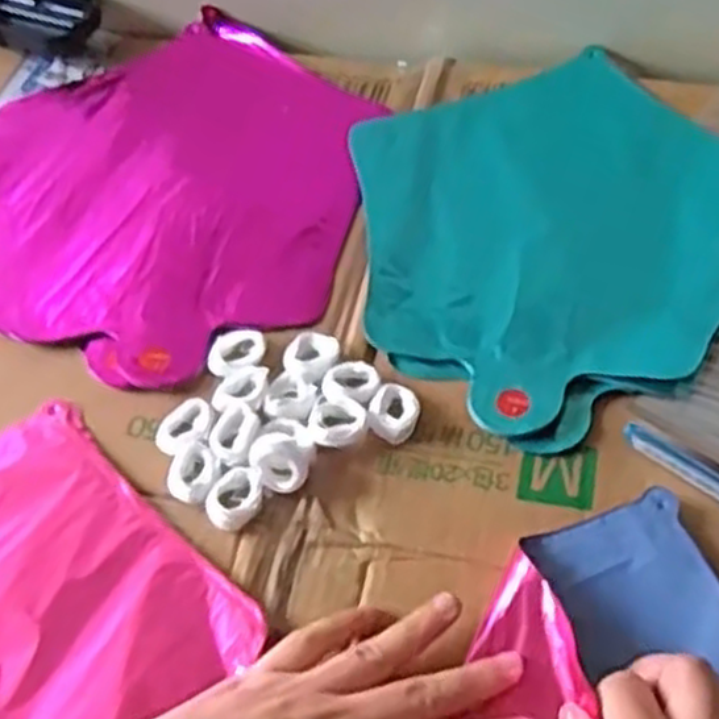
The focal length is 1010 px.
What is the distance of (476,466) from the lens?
46.1cm

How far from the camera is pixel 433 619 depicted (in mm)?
401

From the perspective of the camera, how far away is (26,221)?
572 millimetres

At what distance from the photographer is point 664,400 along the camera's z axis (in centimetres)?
46.3

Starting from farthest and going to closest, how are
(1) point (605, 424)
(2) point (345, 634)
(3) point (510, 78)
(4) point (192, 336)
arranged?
(3) point (510, 78), (4) point (192, 336), (1) point (605, 424), (2) point (345, 634)

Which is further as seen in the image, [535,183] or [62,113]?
[62,113]

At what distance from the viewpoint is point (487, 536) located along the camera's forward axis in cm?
44.2

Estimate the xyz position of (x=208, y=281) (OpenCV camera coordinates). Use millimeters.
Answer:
(-79, -41, 535)

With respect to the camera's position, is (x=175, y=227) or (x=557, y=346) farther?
(x=175, y=227)

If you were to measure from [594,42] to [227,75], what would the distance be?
23.3 cm

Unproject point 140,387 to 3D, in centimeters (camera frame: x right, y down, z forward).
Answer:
(-10.7, 1.4, 49.7)

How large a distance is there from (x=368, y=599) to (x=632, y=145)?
0.306 metres

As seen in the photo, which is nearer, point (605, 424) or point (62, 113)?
point (605, 424)

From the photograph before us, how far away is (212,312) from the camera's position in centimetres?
52.0

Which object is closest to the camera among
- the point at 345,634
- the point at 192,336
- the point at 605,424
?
the point at 345,634

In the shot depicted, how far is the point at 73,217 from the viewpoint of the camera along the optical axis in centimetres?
57.0

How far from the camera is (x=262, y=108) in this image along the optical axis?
626 millimetres

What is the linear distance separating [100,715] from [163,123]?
1.184 ft

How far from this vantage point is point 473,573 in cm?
43.2

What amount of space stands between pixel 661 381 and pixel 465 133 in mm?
202

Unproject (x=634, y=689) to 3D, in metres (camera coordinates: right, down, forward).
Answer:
(0.100, 0.120, 0.364)

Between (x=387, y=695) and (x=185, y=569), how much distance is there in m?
0.113

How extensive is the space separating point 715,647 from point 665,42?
0.377 m
